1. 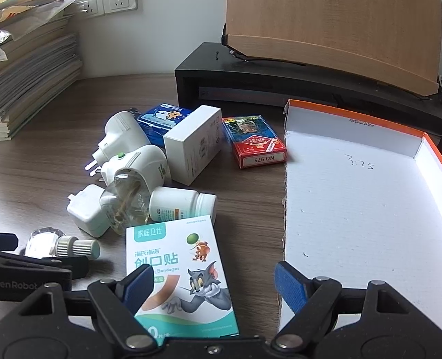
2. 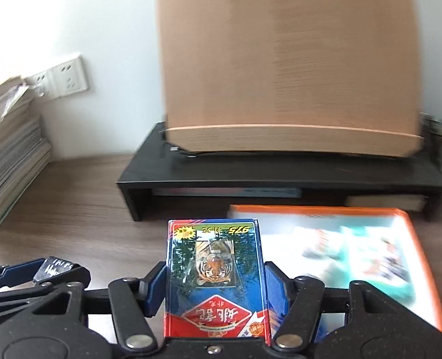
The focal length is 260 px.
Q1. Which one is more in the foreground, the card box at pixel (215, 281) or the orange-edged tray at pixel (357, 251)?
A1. card box

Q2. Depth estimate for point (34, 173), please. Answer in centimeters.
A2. 52.1

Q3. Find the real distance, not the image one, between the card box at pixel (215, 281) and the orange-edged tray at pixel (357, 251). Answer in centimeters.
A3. 20.9

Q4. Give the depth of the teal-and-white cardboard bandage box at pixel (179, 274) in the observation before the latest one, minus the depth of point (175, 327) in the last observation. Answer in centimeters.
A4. 5.9

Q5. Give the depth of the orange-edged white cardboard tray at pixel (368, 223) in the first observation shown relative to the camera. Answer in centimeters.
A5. 23.2

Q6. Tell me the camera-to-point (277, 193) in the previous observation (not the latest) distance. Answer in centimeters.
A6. 26.4

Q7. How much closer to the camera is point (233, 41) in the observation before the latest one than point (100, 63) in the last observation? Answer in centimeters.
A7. 8.8

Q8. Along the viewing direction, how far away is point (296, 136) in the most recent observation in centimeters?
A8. 33.0

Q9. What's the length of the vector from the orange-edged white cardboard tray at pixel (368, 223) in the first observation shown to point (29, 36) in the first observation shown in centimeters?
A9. 65.3

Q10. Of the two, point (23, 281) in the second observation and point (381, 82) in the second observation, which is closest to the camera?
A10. point (23, 281) in the second observation

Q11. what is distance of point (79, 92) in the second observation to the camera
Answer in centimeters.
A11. 48.1

